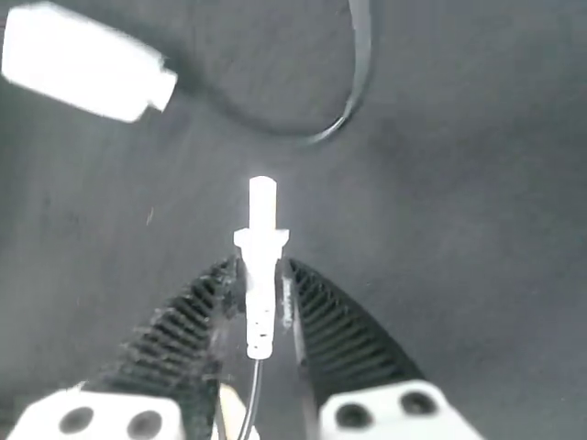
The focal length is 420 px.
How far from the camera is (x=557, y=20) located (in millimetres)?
157

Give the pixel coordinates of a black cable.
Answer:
(353, 101)

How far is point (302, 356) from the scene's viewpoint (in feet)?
0.315

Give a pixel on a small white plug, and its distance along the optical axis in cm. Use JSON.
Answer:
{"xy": [263, 211], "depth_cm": 11.9}

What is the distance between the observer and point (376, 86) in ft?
0.561

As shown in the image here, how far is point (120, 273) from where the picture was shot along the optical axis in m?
0.221

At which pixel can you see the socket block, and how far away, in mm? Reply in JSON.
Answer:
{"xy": [83, 62], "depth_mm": 163}

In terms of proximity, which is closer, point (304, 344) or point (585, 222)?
point (304, 344)

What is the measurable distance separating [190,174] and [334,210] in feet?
0.228

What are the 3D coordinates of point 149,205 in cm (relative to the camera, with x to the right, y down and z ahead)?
(-6.7, -0.4, 20.1)

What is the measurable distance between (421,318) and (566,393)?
11.0 cm

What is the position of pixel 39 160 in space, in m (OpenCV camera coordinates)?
(-0.115, -0.025, 0.193)

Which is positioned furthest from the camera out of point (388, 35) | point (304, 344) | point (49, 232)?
point (49, 232)

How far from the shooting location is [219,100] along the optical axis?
17.6 cm

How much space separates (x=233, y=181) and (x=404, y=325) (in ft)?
0.403

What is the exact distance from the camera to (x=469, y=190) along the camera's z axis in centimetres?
19.0

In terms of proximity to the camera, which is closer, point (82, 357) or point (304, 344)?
point (304, 344)

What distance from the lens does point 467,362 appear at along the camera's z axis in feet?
0.785

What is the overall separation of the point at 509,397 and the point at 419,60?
208 millimetres

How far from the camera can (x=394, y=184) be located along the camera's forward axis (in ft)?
0.625
